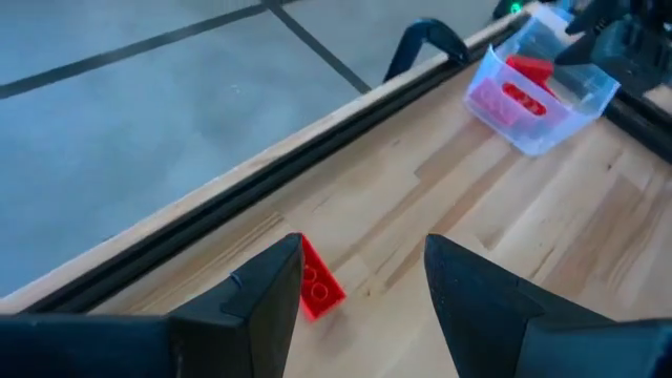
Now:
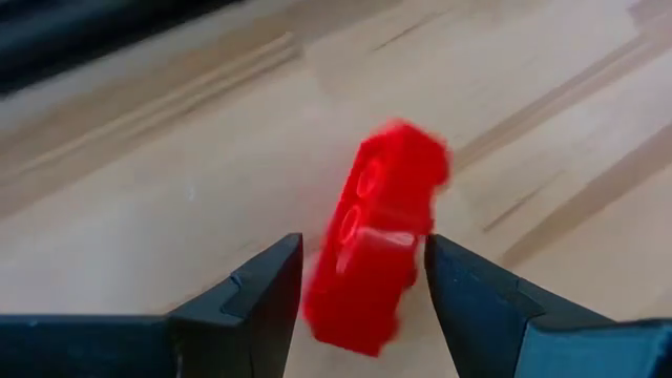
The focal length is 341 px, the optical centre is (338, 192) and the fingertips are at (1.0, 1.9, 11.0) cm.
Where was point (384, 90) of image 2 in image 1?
[320, 226]
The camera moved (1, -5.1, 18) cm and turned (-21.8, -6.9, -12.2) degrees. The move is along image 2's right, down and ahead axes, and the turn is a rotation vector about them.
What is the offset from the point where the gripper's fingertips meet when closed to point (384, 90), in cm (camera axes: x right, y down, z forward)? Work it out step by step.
In image 1: (320, 226)
Lens distortion: small
Without the rotation = (320, 226) rotated by (21.8, 6.9, 12.2) degrees = (369, 94)
Parallax in x = 369 − 384 = -15 px
Pixels from centre = 369 − 338 = 31 px
Depth = (focal length × move right − pixels from centre × move ahead) ÷ parallax = (341 × 1 − 31 × 18) ÷ (-15) = (341 − 558) ÷ (-15) = -217 ÷ (-15) = 14.5 cm
Right of the camera = (x − centre x) × depth ÷ focal length = (384 − 338) × 14.5 ÷ 341 = 2.0 cm
Down from the camera = (y − centre y) × depth ÷ focal length = (90 − 192) × 14.5 ÷ 341 = -4.3 cm
From the fingertips = (right, down, depth) − fingertips = (2.0, -4.3, 14.5) − (1.0, 1.9, 11.0) = (1.0, -6.2, 3.5) cm
Between the fingers? no
